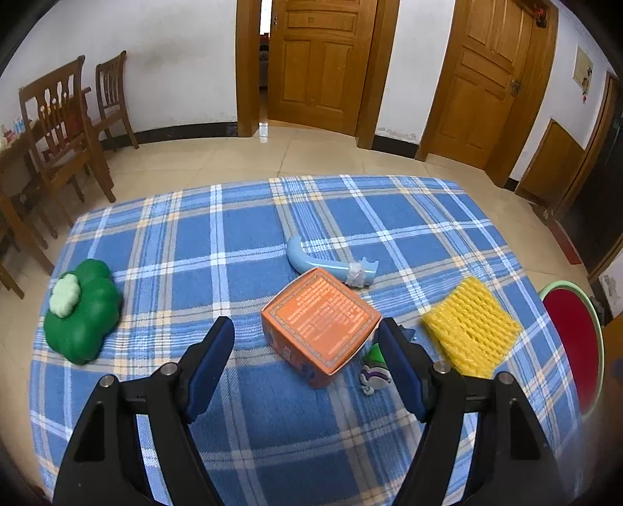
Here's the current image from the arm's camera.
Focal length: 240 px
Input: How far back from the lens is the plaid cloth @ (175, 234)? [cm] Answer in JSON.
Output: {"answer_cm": 20.5}
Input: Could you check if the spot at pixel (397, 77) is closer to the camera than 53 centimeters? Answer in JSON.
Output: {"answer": false}
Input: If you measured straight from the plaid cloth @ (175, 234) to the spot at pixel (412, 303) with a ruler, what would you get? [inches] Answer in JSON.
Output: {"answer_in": 8.7}
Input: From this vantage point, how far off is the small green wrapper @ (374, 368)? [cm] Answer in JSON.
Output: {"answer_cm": 12.7}
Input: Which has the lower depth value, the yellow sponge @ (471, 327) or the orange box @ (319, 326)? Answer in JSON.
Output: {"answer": "orange box"}
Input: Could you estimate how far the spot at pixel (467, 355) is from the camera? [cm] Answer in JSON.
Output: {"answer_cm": 13.0}
